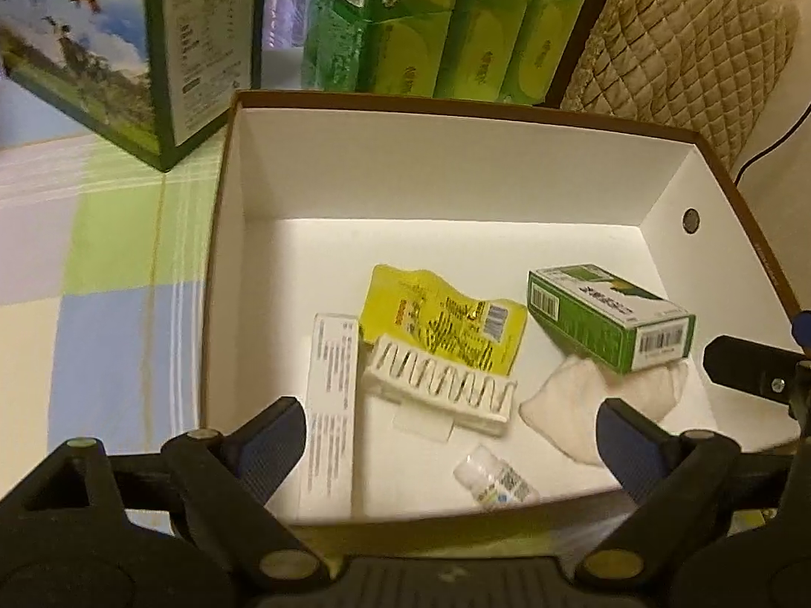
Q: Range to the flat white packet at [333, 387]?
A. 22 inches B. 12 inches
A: B. 12 inches
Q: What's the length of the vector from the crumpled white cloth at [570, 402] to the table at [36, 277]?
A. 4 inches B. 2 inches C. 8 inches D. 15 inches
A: D. 15 inches
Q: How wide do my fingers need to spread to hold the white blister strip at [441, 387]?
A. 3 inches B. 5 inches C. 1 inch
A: C. 1 inch
